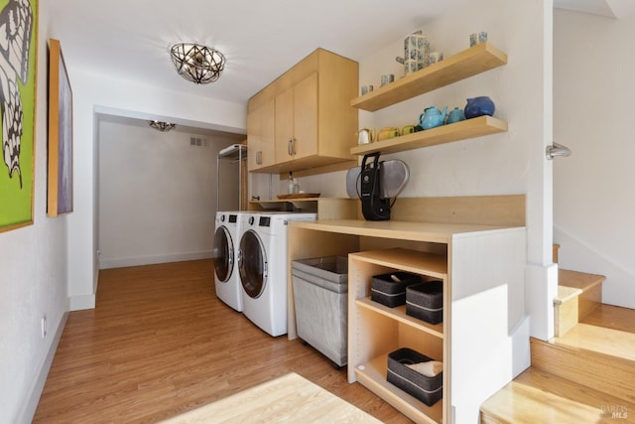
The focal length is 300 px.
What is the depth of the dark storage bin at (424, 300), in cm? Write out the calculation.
Edge pixels: (432, 280), (432, 324)
Physical size ≈ 19.4 cm
Size in pixels = 324 − 280 = 44 px
Distance = focal length × physical size / size in pixels = 300 × 19.4 / 44 = 132.3 cm
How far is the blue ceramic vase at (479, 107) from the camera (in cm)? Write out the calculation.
Edge pixels: (463, 109), (495, 106)
Physical size ≈ 16.3 cm
Size in pixels = √((495 − 463)² + (109 − 106)²) = 32 px
Distance = focal length × physical size / size in pixels = 300 × 16.3 / 32 = 152.8 cm
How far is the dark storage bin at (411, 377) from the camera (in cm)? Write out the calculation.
Edge pixels: (387, 357), (442, 390)
Physical size ≈ 29.4 cm
Size in pixels = √((442 − 387)² + (390 − 357)²) = 64 px
Distance = focal length × physical size / size in pixels = 300 × 29.4 / 64 = 137.8 cm
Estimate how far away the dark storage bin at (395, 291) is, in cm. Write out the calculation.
Edge pixels: (370, 281), (422, 281)
Physical size ≈ 26.2 cm
Size in pixels = 422 − 370 = 52 px
Distance = focal length × physical size / size in pixels = 300 × 26.2 / 52 = 151.2 cm
